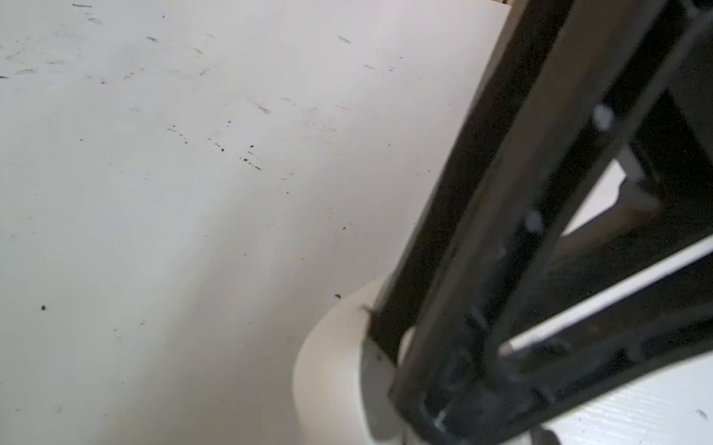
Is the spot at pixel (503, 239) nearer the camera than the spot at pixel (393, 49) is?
yep

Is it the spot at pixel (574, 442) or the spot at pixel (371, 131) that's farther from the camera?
The spot at pixel (371, 131) is the more distant one.

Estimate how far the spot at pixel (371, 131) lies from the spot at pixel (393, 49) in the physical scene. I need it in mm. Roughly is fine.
Straight line: 117 millimeters.

